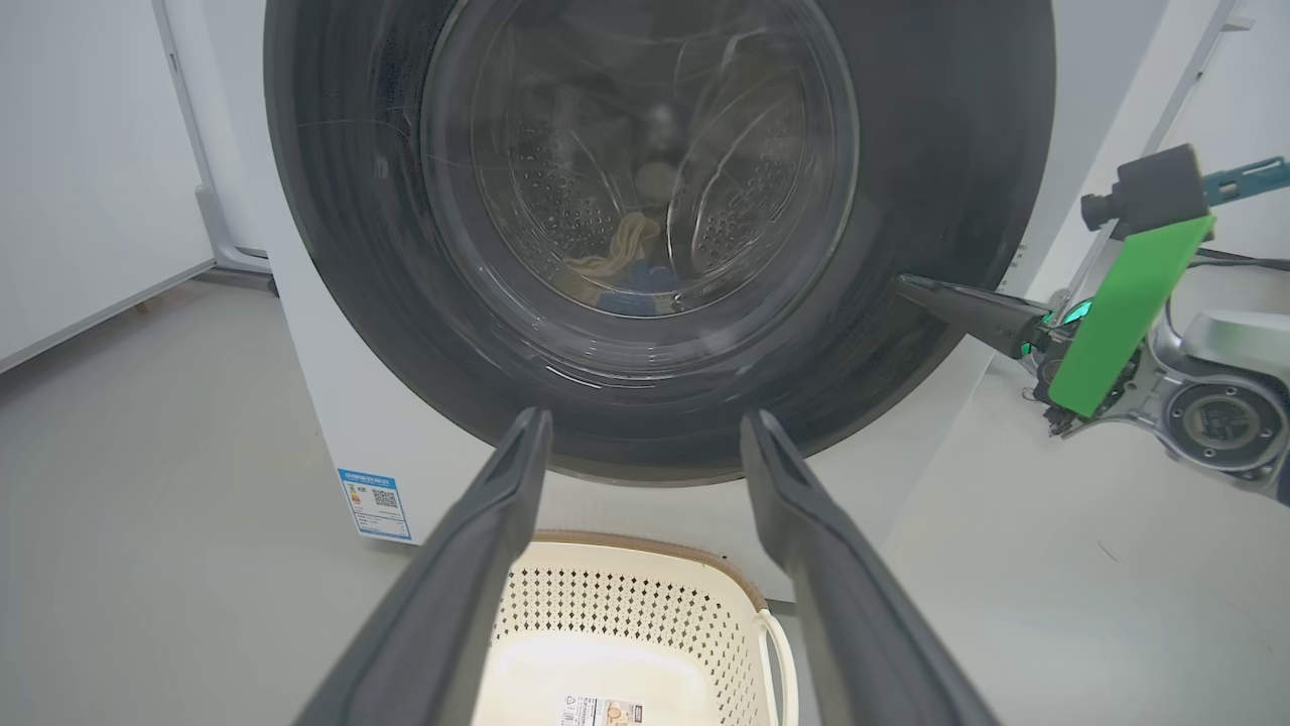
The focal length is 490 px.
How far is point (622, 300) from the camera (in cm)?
43.3
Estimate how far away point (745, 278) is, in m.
0.397
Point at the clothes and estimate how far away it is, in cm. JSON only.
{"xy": [616, 257], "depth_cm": 41.9}
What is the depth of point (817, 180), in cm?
33.9
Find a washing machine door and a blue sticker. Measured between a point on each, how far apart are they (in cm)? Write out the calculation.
Washing machine door: at (354, 252), depth ~ 35.4 cm
Blue sticker: at (375, 502), depth ~ 55.9 cm
Offset across the image ~ 26.5 cm
Depth offset = 55.9 - 35.4 = 20.5 cm
Distance = sqrt(offset across the image**2 + depth offset**2) = sqrt(26.5**2 + 20.5**2) = 33.5 cm
